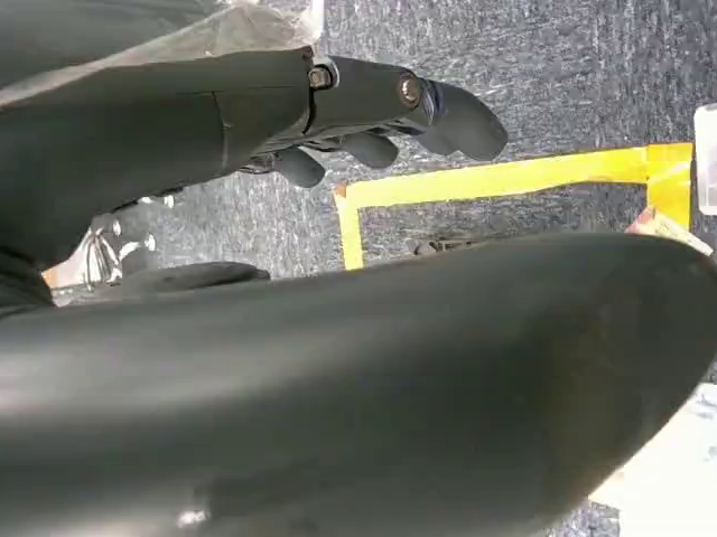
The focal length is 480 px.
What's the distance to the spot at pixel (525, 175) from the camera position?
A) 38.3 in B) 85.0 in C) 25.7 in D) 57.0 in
C)
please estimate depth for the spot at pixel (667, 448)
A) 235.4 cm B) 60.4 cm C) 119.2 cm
B)
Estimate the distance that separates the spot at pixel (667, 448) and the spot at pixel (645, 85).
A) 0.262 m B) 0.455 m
B)
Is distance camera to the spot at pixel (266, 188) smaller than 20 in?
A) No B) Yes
A)
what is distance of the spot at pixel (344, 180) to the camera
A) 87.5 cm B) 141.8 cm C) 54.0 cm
A)
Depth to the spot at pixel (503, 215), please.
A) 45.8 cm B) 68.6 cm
B)
